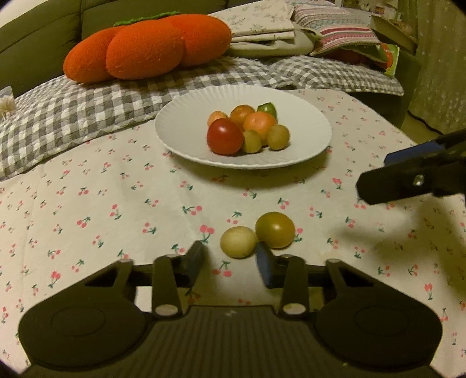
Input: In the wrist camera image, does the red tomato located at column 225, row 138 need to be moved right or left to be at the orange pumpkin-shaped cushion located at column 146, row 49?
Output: Left
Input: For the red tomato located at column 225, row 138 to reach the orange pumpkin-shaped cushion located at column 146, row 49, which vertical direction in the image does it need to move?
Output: Up
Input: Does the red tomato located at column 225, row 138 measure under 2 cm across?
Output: Nope
